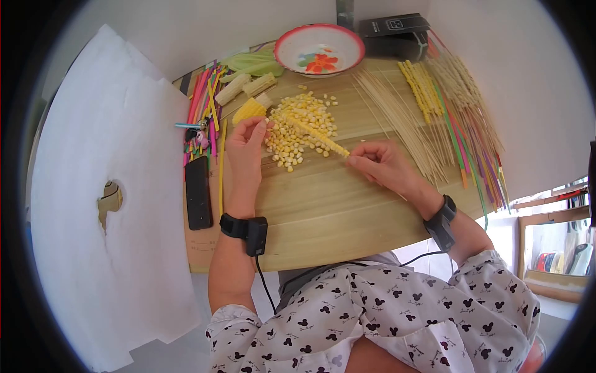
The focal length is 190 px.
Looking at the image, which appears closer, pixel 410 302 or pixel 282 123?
pixel 410 302

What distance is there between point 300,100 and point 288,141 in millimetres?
97

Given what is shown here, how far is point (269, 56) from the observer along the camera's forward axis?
411mm

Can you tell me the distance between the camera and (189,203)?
0.364 m

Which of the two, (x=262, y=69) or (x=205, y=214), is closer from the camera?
(x=205, y=214)

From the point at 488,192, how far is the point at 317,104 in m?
0.453

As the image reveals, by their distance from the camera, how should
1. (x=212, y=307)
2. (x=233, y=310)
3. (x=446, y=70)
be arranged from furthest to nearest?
(x=446, y=70) > (x=212, y=307) > (x=233, y=310)

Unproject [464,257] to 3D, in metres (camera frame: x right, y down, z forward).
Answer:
(0.295, 0.143, 0.262)

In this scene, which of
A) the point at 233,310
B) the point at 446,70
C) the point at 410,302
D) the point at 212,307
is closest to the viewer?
the point at 410,302

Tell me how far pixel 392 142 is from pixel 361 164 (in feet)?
0.209

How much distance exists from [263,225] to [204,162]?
0.704 feet

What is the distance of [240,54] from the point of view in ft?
1.403

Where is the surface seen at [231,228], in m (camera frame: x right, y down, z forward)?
(-0.139, 0.075, 0.294)

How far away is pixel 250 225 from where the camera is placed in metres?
0.293

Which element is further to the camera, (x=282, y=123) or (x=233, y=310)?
(x=282, y=123)

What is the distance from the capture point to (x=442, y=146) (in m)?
0.338

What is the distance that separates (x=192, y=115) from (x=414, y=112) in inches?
21.44

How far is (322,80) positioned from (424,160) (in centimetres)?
29.1

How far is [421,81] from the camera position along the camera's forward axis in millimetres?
355

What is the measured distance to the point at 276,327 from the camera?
211 mm

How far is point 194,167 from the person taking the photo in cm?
37.9

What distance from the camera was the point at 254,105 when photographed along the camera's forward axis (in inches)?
13.82

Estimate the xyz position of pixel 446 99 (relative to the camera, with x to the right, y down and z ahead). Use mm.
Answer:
(336, -215, 356)
